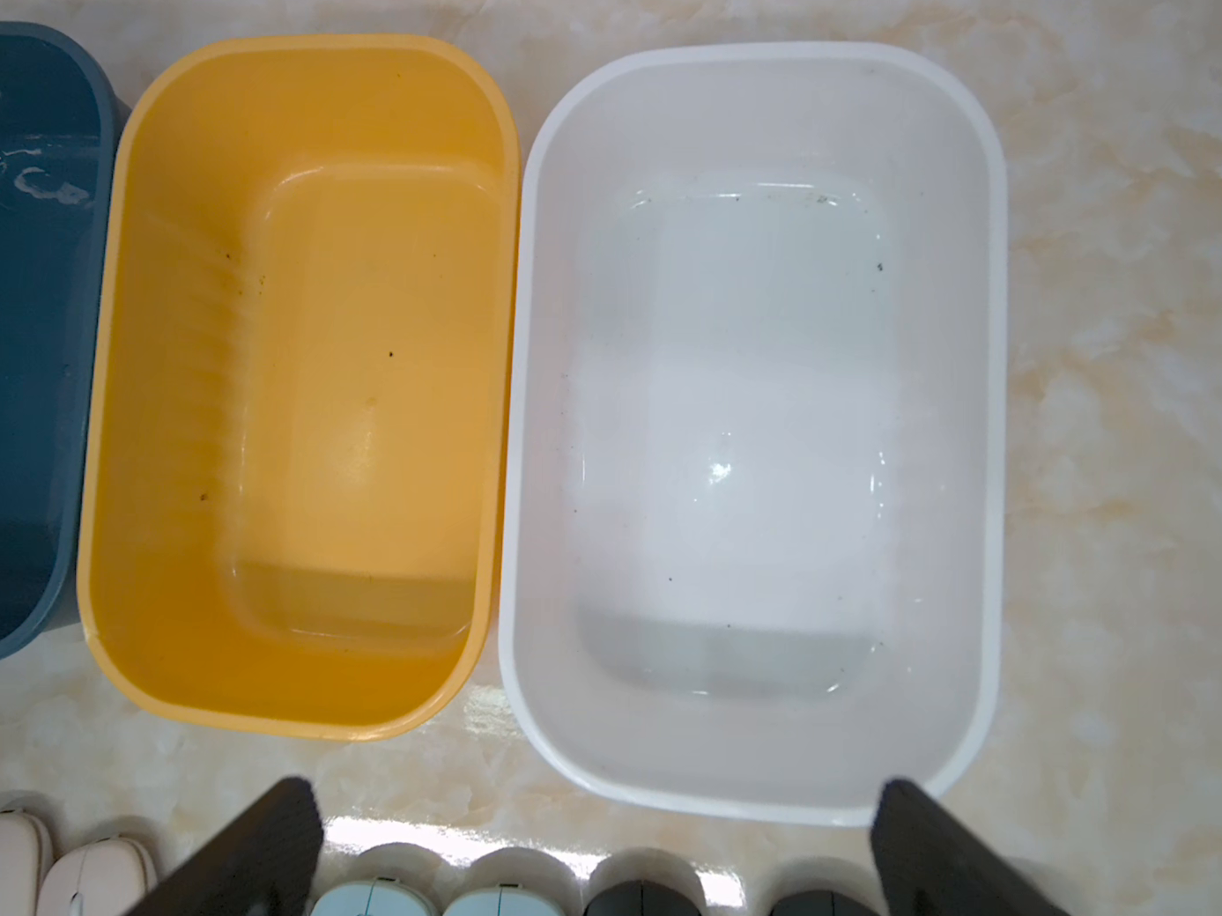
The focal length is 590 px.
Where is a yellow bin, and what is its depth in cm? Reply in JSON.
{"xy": [294, 449], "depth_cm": 28.4}
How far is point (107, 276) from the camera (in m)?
0.23
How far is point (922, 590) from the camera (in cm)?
22.7
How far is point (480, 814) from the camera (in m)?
0.27
